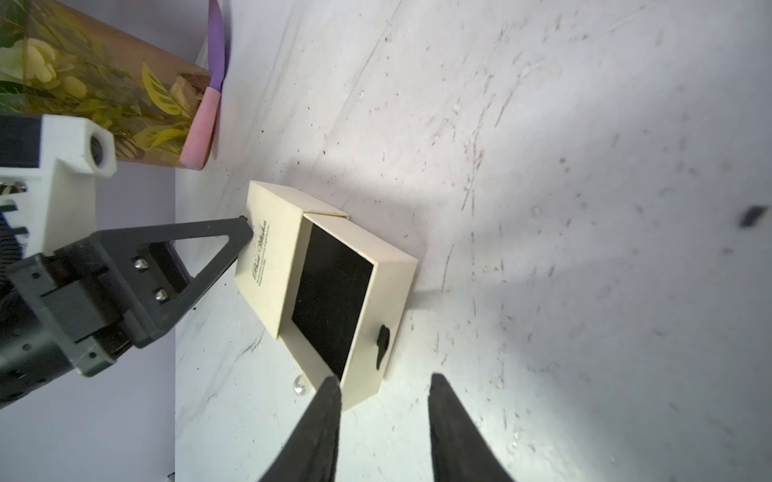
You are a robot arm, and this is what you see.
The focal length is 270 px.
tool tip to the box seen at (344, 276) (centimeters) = 6
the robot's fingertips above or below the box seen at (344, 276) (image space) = below
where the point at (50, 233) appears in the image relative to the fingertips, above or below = above
